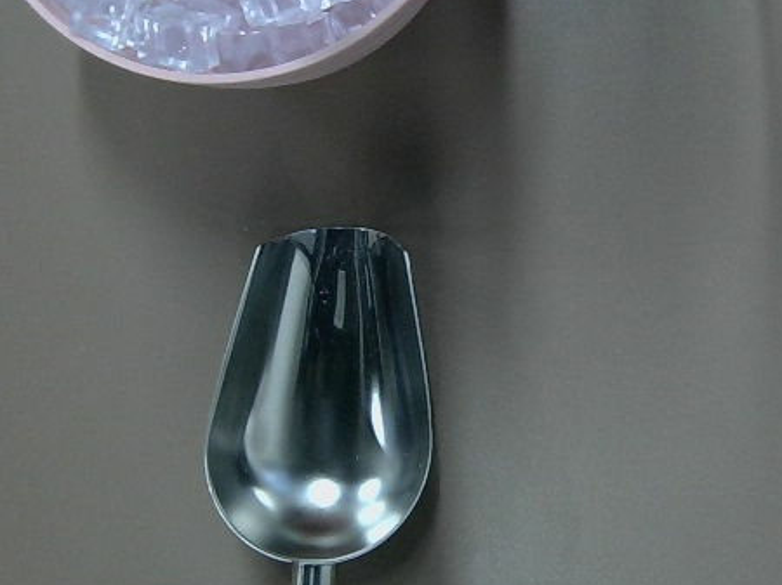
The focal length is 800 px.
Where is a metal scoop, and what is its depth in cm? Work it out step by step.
Pixel: (322, 417)
Edge pixels: (209, 441), (423, 484)
Size in the image = √((423 - 209)² + (484 - 441)²) = 218 px
Real size ≈ 9.5 cm
Depth = focal length × real size / size in the image = 800 × 9.5 / 218 = 34.9 cm
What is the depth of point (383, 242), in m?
0.371
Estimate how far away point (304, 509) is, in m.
0.347
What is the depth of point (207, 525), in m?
0.383
